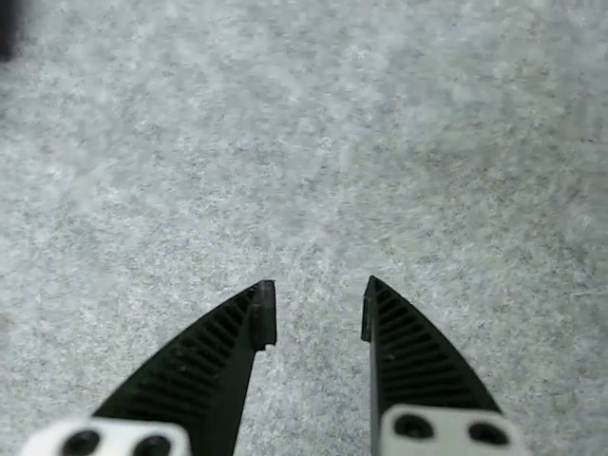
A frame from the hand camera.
<question>dist the spot at pixel (408, 73) to the spot at pixel (351, 388)? (in cm)</question>
<answer>16.3 centimetres.</answer>
<question>How far away from the viewer does the spot at pixel (408, 73) sit? (in cm)</question>
<answer>19.8 centimetres.</answer>
<question>I want to know how far the spot at pixel (200, 17) is from the camera. (in cm)</question>
<answer>19.6 centimetres.</answer>
<question>How far off is the spot at pixel (472, 33) from whoever took this picture? (in cm)</question>
<answer>19.4 centimetres.</answer>
<question>What's the camera depth reading for the spot at pixel (350, 173)? (in cm)</question>
<answer>20.9 centimetres.</answer>
<question>Need the farther of the spot at pixel (149, 436) and the spot at pixel (351, 388) from the camera.</question>
<answer>The spot at pixel (351, 388).</answer>
<question>How much distance separates the camera from the spot at pixel (484, 428)? (in cm)</question>
<answer>7.5 centimetres.</answer>
